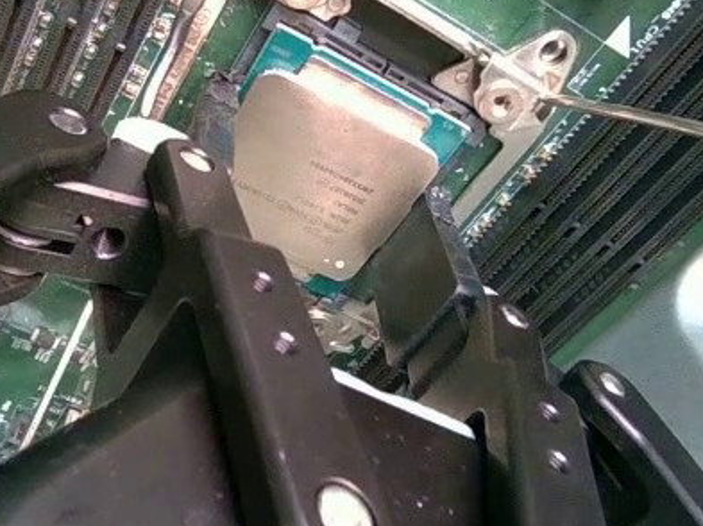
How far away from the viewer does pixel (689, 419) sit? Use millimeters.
164 mm
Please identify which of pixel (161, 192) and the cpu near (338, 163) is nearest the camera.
Pixel (161, 192)
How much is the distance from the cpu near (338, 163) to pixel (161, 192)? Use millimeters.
52 mm
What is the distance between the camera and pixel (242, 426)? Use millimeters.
68 mm
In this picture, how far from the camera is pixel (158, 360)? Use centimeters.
8.2 cm
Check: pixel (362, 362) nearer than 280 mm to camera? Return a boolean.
True
